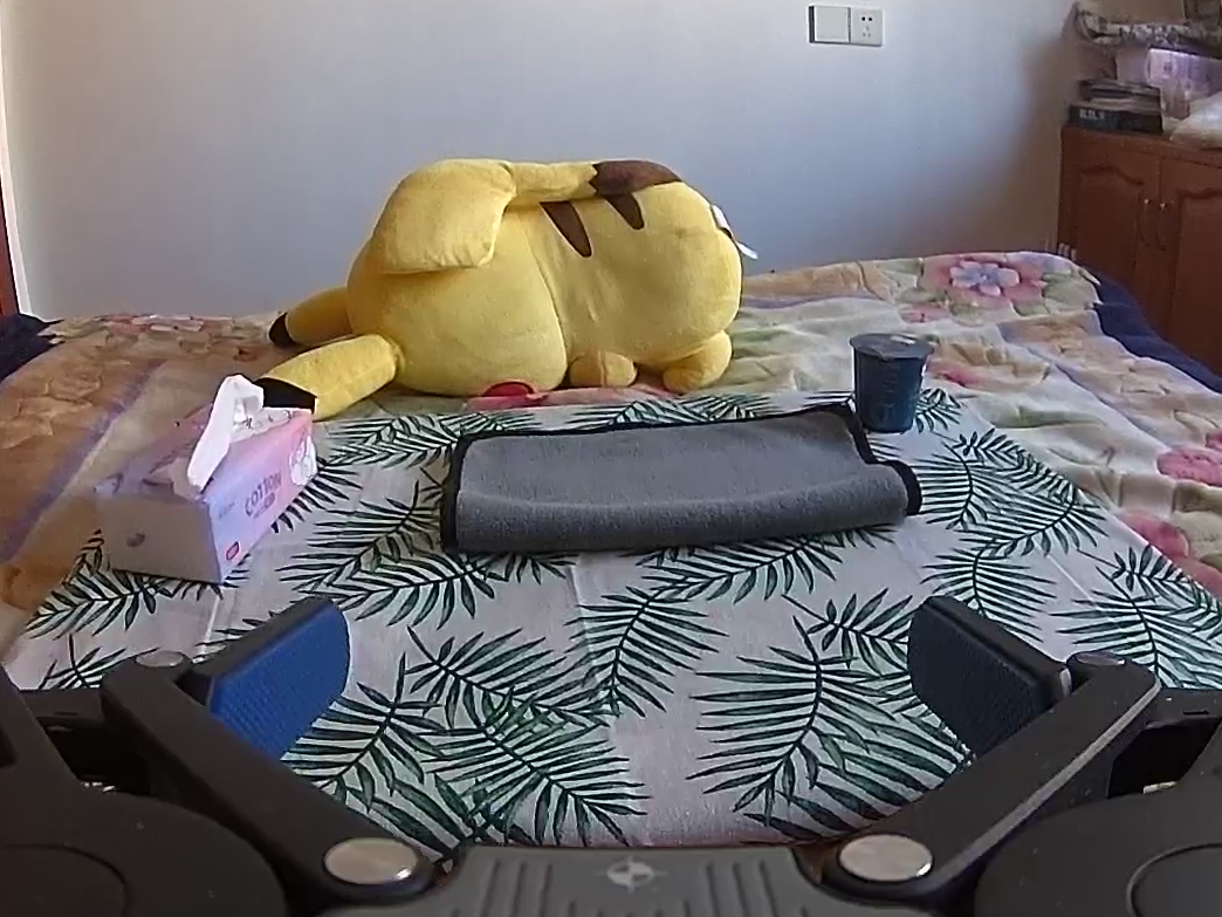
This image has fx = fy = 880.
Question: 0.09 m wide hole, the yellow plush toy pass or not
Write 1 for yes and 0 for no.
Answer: 0

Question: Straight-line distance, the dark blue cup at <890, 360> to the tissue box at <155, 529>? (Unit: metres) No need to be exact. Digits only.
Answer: 0.52

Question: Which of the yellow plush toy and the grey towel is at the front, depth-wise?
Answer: grey towel

